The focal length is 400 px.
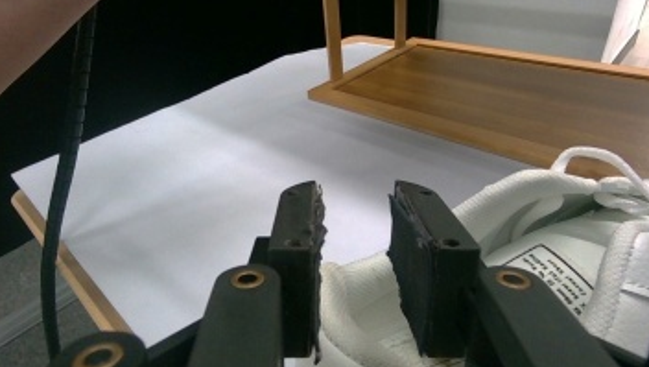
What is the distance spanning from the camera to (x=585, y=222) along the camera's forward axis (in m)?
0.174

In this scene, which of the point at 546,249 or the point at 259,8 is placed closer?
the point at 546,249

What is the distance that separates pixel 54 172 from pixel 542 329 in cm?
48.1

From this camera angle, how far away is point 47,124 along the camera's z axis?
107.4 centimetres

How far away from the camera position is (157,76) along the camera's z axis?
3.906ft

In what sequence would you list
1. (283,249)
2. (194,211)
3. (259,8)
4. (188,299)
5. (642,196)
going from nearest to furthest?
(283,249) < (642,196) < (188,299) < (194,211) < (259,8)

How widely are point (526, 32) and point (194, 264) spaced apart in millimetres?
1848

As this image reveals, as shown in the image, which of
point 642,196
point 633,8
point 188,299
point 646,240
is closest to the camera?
point 646,240

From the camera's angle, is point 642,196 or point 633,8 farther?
point 633,8

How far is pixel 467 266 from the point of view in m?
0.077

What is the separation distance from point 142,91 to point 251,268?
1.251m

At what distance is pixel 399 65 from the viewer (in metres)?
0.530

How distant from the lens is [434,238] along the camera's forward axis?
0.264 feet

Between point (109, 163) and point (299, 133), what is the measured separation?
0.670 ft

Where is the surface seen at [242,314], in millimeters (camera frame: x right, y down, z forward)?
(-13, 21, 63)

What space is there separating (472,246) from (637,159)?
12.76 inches

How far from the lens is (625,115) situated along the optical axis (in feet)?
1.215

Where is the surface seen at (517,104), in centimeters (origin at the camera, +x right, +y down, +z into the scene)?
(19.7, -8.1, 41.2)

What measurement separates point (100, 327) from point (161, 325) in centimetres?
4.9

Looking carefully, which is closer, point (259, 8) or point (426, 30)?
point (259, 8)

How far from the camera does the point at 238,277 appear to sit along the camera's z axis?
0.238ft

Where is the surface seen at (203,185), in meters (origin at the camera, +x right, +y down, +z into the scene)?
(-0.111, 0.002, 0.367)

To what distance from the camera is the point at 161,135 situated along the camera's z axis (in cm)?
45.8
